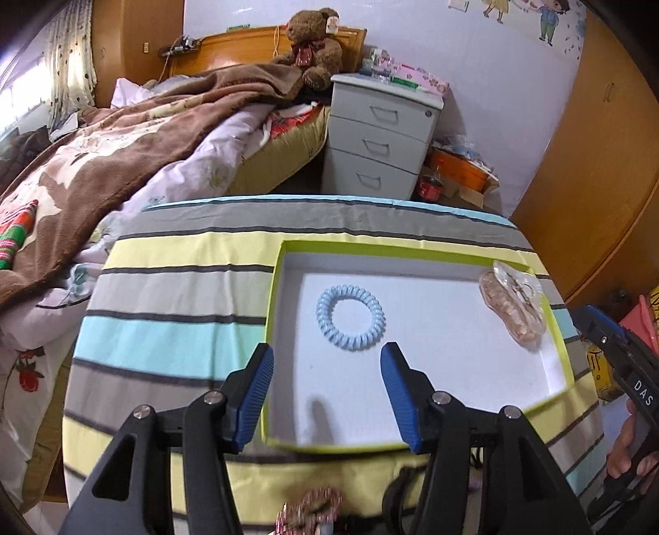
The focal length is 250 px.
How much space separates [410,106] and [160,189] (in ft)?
2.57

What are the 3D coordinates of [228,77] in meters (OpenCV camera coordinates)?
(-0.389, -0.825, 0.709)

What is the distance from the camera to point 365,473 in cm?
12.9

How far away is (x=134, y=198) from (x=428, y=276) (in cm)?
48.9

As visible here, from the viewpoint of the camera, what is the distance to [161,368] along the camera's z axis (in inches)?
6.01

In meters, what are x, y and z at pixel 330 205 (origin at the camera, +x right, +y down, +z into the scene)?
(0.005, -0.088, 0.281)

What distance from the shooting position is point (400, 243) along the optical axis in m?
0.26

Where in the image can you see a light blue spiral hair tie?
[350, 323]

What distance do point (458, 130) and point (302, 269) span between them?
1.27 m

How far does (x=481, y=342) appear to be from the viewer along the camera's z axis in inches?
7.68

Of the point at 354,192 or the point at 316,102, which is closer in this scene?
the point at 316,102

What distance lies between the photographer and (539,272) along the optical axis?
0.27 metres

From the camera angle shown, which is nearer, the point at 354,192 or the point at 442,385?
the point at 442,385

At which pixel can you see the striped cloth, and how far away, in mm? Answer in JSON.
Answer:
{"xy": [173, 338], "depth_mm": 169}

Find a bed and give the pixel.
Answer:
[103,165]

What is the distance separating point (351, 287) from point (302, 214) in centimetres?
11.1

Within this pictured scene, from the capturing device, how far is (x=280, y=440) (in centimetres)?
13.6

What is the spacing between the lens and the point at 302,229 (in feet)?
0.84

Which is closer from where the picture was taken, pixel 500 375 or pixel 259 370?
pixel 259 370

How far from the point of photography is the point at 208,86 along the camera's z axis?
0.76 metres
